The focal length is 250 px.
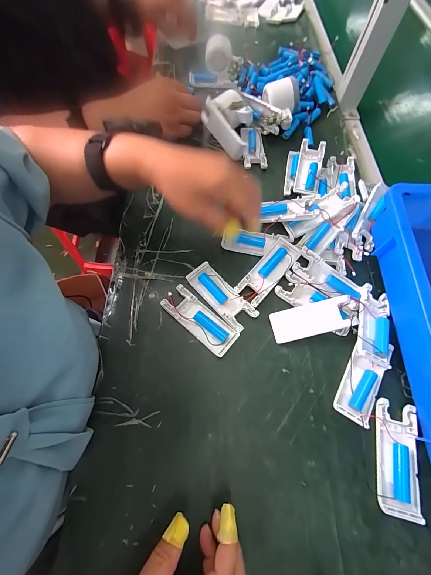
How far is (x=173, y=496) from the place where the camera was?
253 mm

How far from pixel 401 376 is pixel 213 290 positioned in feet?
0.842

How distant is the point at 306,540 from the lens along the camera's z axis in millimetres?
240

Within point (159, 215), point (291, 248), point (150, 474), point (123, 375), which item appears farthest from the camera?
point (159, 215)

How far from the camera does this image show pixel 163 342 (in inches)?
12.56

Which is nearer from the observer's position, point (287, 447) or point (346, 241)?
point (287, 447)

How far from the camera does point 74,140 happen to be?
277 mm

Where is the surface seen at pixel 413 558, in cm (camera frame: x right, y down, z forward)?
(18.9, 25.8, 23.6)

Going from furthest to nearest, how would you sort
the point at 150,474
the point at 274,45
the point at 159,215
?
the point at 274,45
the point at 159,215
the point at 150,474

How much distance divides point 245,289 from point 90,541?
0.310 metres

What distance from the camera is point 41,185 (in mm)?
274

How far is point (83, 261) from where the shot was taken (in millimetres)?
1011

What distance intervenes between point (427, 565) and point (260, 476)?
6.59 inches

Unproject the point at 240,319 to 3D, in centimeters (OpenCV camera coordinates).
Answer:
(3.3, 4.2, 33.3)

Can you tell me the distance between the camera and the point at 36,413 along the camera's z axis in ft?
0.706

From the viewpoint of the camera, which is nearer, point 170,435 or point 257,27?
point 170,435

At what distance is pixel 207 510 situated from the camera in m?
0.249

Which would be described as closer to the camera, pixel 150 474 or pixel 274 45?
pixel 150 474

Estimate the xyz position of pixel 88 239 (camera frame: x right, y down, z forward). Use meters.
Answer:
(-0.622, -0.235, 1.218)

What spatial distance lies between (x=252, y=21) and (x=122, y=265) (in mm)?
789

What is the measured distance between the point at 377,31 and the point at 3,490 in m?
0.758

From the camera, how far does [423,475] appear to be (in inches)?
10.33

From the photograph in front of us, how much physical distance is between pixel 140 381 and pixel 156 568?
0.156m
